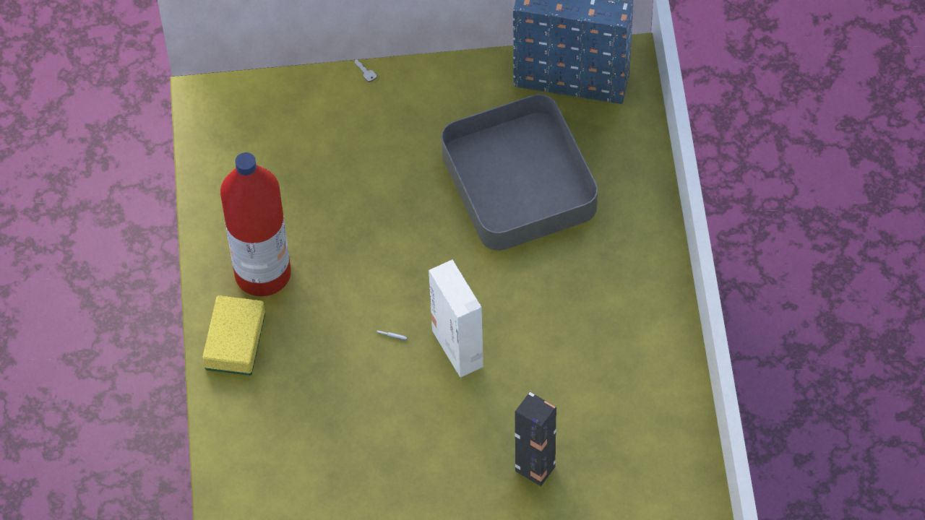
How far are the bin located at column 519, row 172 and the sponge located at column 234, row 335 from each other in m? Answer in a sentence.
The Euclidean distance from the bin located at column 519, row 172 to the sponge located at column 234, row 335 measures 0.54 meters.

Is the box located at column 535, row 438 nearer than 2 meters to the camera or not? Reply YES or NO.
NO

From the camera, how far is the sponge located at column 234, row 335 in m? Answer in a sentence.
The sponge located at column 234, row 335 has a depth from the camera of 4.19 meters.

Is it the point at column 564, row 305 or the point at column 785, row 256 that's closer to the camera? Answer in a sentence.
Of the point at column 564, row 305 and the point at column 785, row 256, the camera is closer to the point at column 564, row 305.

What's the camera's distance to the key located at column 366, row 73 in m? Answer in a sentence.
The camera sees the key located at column 366, row 73 at a depth of 4.49 meters.

